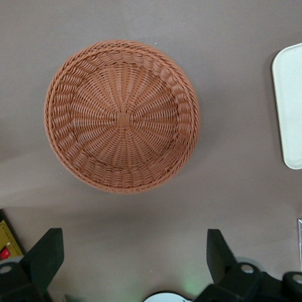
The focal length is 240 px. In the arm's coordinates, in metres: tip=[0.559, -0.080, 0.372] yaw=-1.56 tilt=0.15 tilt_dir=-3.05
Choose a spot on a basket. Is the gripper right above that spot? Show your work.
Basket: pixel (120, 116)
Where the gripper would land: (145, 124)
Error right in the image ≈ -0.052 m
Error up in the image ≈ 0.018 m
Image right, in the arm's axes = (cos(yaw), sin(yaw)) = (cos(-1.56), sin(-1.56)) = (0.011, -1.000)
Image up, in the arm's axes = (-sin(yaw), cos(yaw)) = (1.000, 0.011)
Move = error right × image right + error up × image up = -0.052 × (0.011, -1.000) + 0.018 × (1.000, 0.011) = (0.017, 0.052) m
Goal = tip + move = (0.559, -0.080) + (0.017, 0.052) = (0.576, -0.028) m
Length of the move = √(0.017² + 0.052²) = 0.055 m
Lined up (within 0.02 m)? 0.055 ≥ 0.02, so no
